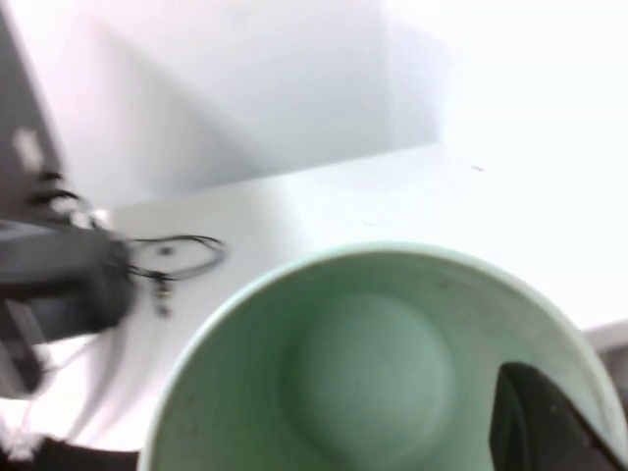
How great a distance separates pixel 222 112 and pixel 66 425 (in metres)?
0.777

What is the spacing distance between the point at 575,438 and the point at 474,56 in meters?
0.916

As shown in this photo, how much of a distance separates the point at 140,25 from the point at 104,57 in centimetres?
9.5

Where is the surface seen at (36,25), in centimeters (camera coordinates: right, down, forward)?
(-49.3, -40.0, 109.5)

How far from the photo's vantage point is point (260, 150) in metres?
1.272

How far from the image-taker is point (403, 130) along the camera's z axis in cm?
120.6

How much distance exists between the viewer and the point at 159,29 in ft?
3.679

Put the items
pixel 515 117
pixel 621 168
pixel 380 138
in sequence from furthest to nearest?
1. pixel 380 138
2. pixel 515 117
3. pixel 621 168

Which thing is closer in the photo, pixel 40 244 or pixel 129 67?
pixel 40 244

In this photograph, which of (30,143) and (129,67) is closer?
(30,143)

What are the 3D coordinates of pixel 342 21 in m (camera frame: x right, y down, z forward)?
(0.071, -0.429, 1.151)

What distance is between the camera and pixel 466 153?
39.59 inches

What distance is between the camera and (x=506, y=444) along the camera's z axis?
10.4 centimetres

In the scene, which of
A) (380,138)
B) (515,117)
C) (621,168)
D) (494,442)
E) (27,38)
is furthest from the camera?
(380,138)

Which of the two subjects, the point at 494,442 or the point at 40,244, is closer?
the point at 494,442

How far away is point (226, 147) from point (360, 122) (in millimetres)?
291

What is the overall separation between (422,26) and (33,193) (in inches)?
26.63

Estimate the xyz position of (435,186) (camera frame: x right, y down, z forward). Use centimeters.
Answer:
(19.8, -8.6, 91.1)

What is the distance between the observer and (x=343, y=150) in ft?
4.251

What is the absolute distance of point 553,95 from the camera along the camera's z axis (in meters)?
0.784

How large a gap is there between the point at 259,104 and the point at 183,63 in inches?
6.56

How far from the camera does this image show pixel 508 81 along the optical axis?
0.859 m

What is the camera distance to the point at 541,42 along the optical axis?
0.776 m
